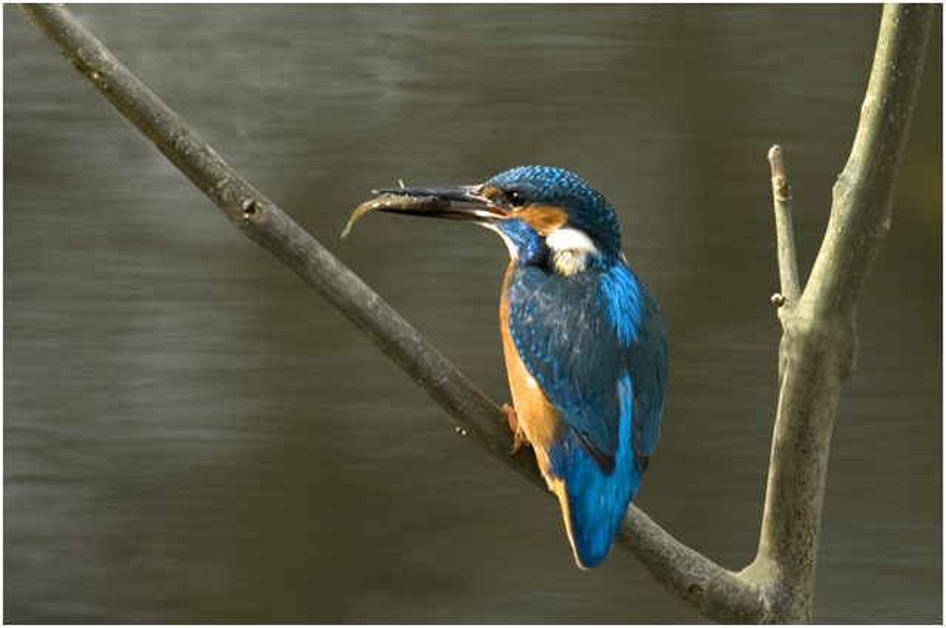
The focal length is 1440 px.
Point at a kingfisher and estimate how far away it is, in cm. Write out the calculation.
Pixel: (572, 343)
Opposite edges: (525, 166), (605, 556)
Size in pixels = √((605 − 525)² + (556 − 166)²) = 398 px
Physical size ≈ 12.3 cm
Distance from the camera = focal length × physical size ÷ size in pixels = 1440 × 12.3 ÷ 398 = 44.5 cm
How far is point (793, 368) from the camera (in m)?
0.45
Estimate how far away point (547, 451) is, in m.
0.44
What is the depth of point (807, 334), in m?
0.45
